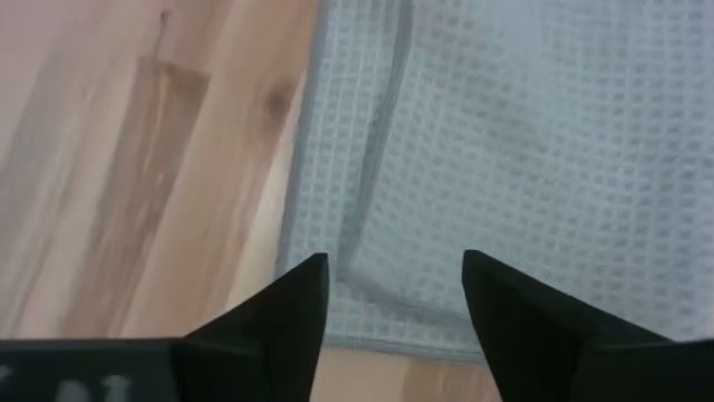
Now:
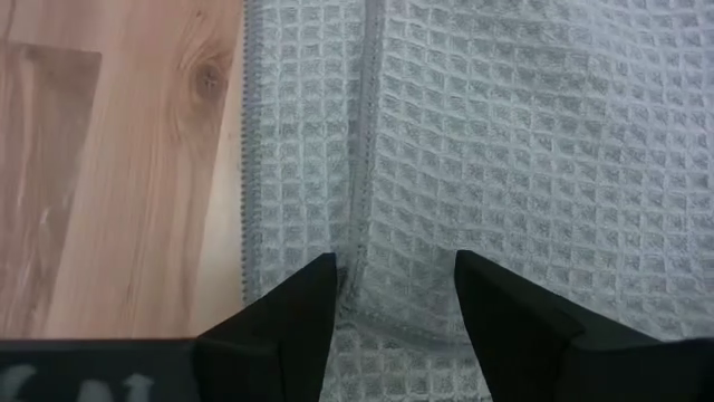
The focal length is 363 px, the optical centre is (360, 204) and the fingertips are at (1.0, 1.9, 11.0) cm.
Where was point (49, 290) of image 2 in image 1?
[155, 228]
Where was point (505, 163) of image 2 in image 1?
[468, 191]
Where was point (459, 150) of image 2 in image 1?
[436, 178]
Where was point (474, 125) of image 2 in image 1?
[451, 163]
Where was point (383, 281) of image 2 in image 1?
[371, 255]
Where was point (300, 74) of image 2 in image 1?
[339, 109]
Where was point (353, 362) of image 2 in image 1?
[342, 306]
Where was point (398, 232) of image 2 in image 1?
[387, 226]
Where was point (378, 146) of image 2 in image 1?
[382, 167]
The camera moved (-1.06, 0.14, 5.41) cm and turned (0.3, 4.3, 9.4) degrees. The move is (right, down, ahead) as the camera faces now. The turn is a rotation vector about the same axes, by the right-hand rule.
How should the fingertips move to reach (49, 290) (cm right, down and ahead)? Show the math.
In image 1: (155, 228)
Lens distortion: small
Corrected for the turn = (155, 228) rotated by (-0.3, -4.3, -9.4) degrees = (125, 268)
Shift in x = 125 - 49 = 76 px
Pixels from centre = 125 - 360 = -235 px
Depth = (focal length · move right - pixels from centre · move ahead) / shift = (363 · (-1.06) - (-235) · 5.41) / 76 = (-384.78 - (-1271.35)) / 76 = 886.57 / 76 = 11.7 cm
Right of the camera ≈ -10.2 cm
Down from the camera ≈ 2.8 cm
From the fingertips = (right, down, depth) - fingertips = (-10.2, 2.8, 11.7) - (1.0, 1.9, 11.0) = (-11.2, 0.9, 0.7) cm
If I closed now, would that point be between the fingertips? no
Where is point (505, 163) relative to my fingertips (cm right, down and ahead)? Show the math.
In image 1: (468, 191)
Lens distortion: small
Corrected for the turn = (468, 191) rotated by (-0.3, -4.3, -9.4) degrees = (436, 178)
Shift in x = 436 - 505 = -69 px
Pixels from centre = 436 - 360 = 76 px
Depth = (focal length · move right - pixels from centre · move ahead) / shift = (363 · (-1.06) - 76 · 5.41) / (-69) = (-384.78 - 411.16) / (-69) = -795.94 / (-69) = 11.5 cm
Right of the camera = (x - centre x) · depth / focal length = (505 - 360) · 11.5 / 363 = 4.6 cm
Down from the camera = (y - centre y) · depth / focal length = (163 - 204) · 11.5 / 363 = -1.3 cm
From the fingertips = (right, down, depth) - fingertips = (4.6, -1.3, 11.5) - (1.0, 1.9, 11.0) = (3.6, -3.2, 0.5) cm
If I closed now, would that point be between the fingertips? no
